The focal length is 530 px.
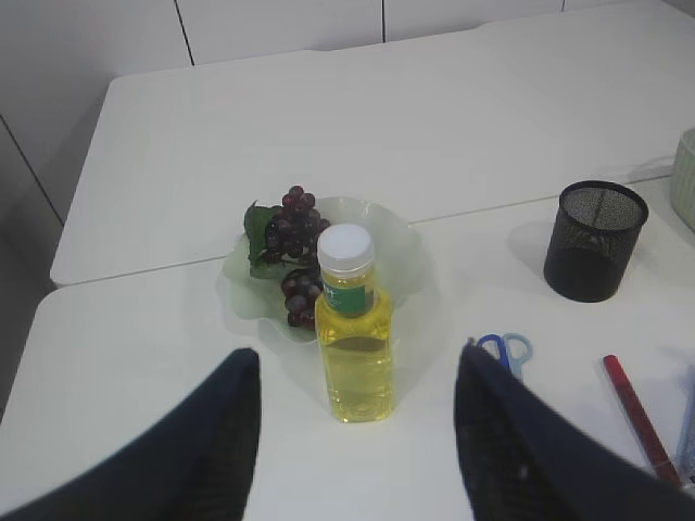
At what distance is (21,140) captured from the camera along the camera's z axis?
3.721 ft

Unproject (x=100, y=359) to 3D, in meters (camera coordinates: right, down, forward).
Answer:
(-0.261, 0.122, 0.566)

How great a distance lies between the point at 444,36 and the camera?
3.607 ft

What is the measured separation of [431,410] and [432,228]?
0.836 ft

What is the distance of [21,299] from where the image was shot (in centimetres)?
132.5

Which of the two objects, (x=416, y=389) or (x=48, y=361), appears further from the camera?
(x=48, y=361)

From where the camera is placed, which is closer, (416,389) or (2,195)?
(416,389)

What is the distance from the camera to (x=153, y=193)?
2.544 ft

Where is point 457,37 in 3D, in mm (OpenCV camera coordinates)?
(222, -418, 1090)

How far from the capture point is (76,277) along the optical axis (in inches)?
25.96

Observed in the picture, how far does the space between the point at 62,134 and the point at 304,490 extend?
991mm

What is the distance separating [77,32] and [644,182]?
996 mm

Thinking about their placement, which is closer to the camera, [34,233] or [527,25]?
[527,25]

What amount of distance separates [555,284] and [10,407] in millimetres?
576

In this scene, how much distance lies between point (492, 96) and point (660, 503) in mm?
917

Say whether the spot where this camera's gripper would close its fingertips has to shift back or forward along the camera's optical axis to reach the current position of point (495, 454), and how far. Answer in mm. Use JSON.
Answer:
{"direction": "back", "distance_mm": 29}

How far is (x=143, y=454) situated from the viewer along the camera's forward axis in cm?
7.7

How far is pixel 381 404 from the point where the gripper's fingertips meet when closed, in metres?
0.374

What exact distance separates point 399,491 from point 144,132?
2.336 ft

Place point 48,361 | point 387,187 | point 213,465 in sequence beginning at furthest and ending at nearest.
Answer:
point 387,187, point 48,361, point 213,465

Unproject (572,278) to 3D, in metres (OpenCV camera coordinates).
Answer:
(0.236, 0.037, 0.566)

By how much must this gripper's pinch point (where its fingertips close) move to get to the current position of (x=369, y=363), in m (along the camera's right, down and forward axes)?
(0.015, 0.065, 0.310)

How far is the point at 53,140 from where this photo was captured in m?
1.144

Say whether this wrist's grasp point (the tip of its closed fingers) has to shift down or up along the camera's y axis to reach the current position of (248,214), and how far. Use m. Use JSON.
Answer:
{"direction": "up", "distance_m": 0.064}

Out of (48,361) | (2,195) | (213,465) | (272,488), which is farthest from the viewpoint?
(2,195)

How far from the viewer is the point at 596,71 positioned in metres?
0.949

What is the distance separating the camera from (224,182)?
2.571 ft
